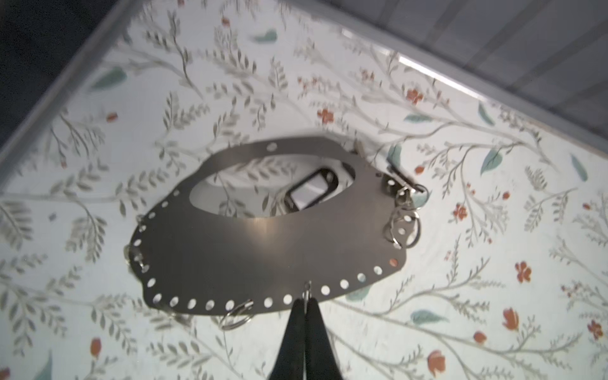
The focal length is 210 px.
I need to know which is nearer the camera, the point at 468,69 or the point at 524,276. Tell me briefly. The point at 524,276 is nearer the lens.
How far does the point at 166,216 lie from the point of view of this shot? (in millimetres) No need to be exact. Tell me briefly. The point at 166,216 sits about 155mm away.
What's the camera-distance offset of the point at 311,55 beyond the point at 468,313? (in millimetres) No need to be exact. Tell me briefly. About 34mm.
